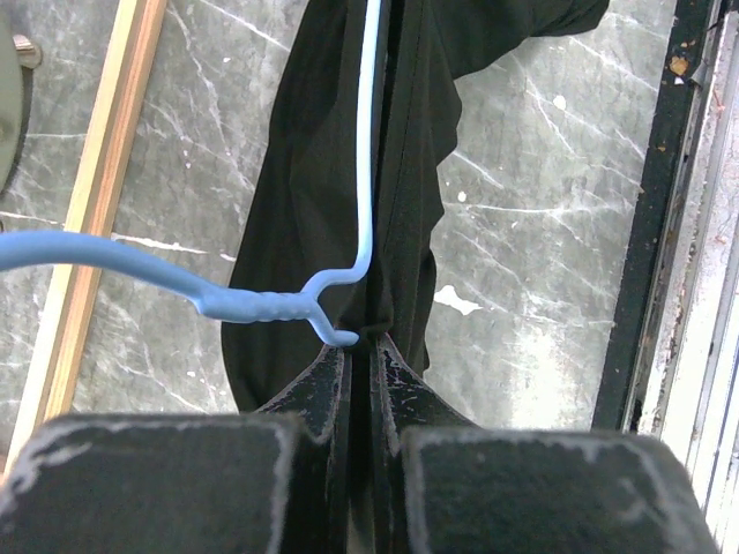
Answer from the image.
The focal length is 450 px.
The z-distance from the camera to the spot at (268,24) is 373 millimetres.
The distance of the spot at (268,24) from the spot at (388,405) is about 383 millimetres.
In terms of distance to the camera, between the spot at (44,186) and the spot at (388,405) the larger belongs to the spot at (44,186).
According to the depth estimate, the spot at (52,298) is 339 millimetres from the camera.
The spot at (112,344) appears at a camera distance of 380 millimetres.
